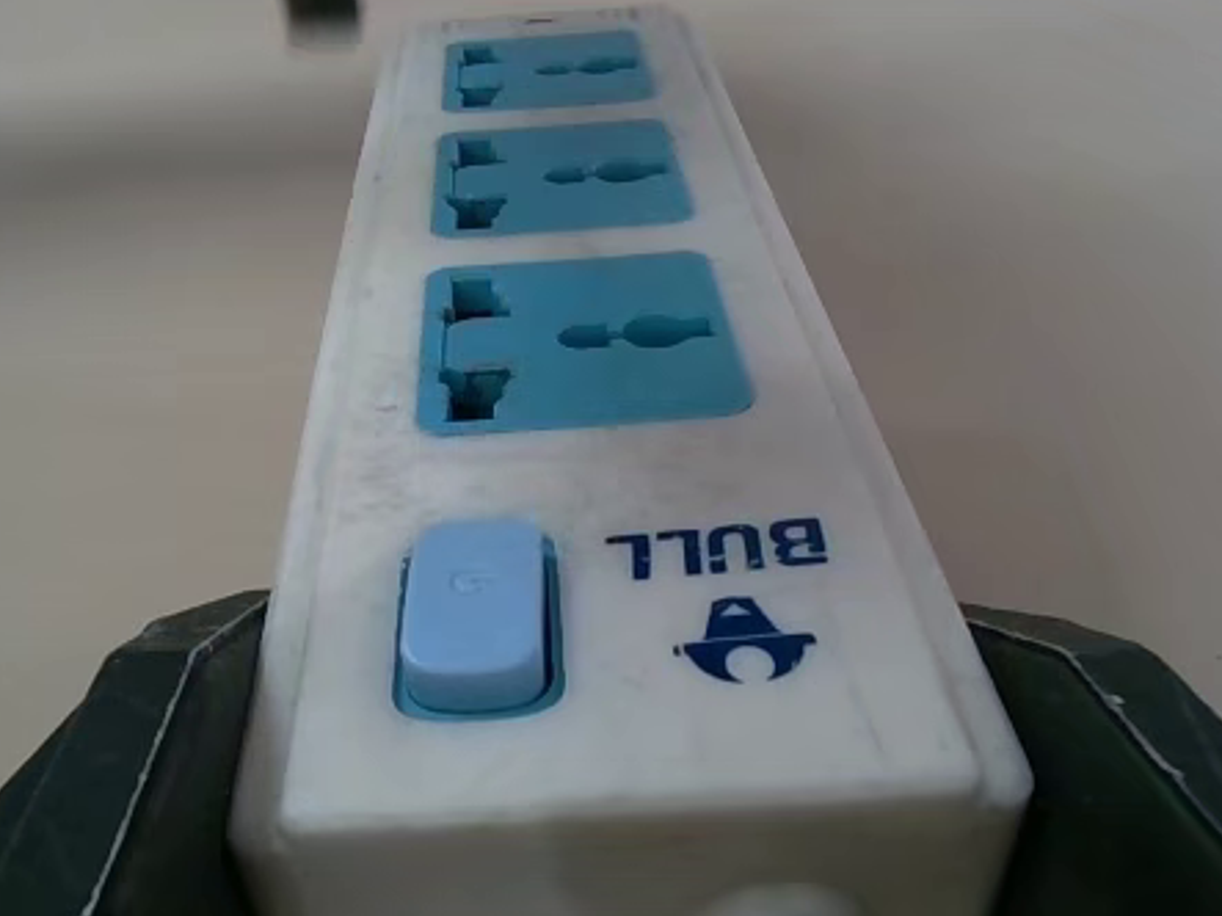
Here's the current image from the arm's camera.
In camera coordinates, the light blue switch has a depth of 3.0 inches.
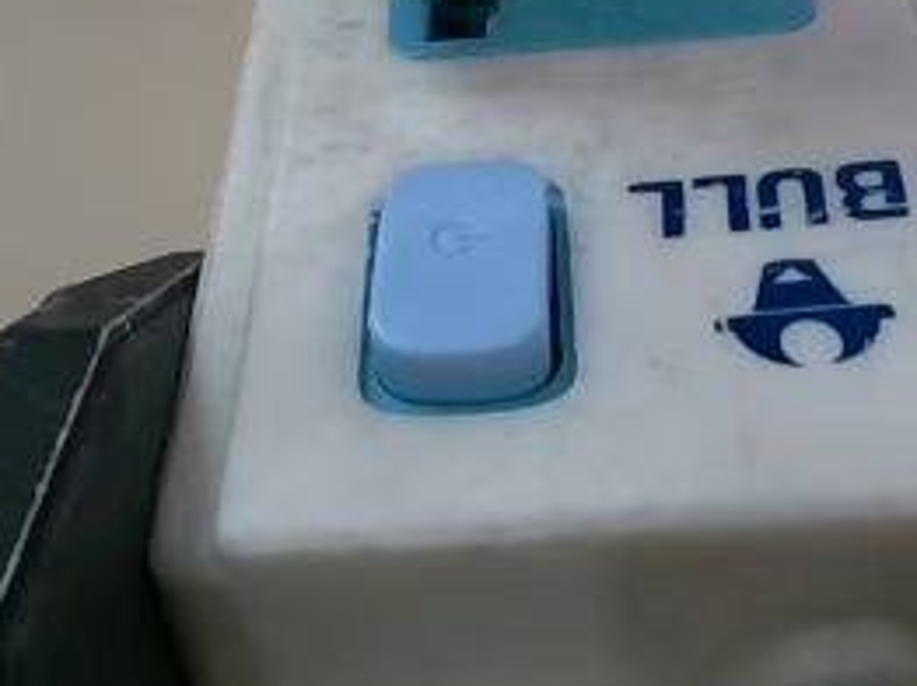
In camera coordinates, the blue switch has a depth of 3.1 inches.
